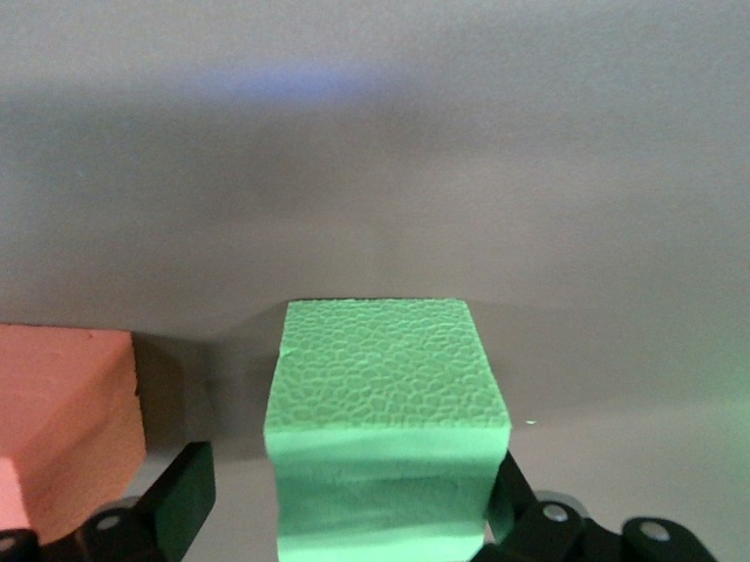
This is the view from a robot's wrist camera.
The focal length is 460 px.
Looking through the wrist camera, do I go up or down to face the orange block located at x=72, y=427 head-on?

Go up.

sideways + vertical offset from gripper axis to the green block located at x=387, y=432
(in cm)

The move is 1.3 cm right and 2.9 cm up.

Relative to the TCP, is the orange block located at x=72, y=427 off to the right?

no

